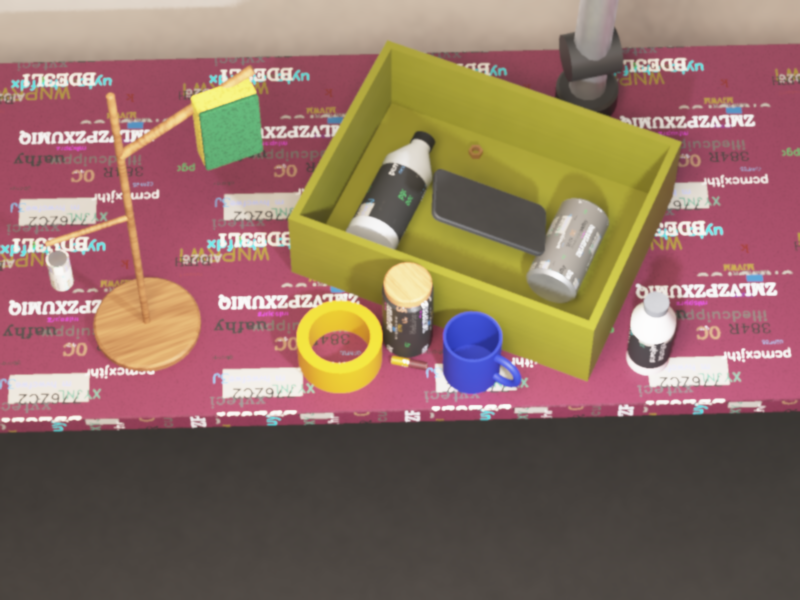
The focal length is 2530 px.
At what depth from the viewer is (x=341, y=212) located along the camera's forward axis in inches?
127.42

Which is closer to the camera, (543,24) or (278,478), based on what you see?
(543,24)

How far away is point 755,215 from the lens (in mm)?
3237

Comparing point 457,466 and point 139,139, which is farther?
point 457,466

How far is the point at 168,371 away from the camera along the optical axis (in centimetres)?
311.5

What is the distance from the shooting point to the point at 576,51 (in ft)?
10.54

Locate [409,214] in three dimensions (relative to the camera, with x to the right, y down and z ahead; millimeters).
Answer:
(12, -107, 3183)

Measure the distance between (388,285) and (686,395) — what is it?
39.4 cm

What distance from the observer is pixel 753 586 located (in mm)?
3896

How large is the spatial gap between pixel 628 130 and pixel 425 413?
17.22 inches

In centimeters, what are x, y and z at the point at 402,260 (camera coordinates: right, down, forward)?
(0.3, -4.8, 305.8)

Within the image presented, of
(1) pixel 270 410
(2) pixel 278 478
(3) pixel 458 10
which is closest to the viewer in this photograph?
(1) pixel 270 410

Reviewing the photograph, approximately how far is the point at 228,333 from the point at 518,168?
0.44 metres

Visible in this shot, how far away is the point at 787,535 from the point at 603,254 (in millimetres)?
920

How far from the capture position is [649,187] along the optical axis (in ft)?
10.63

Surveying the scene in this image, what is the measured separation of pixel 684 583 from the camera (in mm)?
3898

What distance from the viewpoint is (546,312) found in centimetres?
301.8
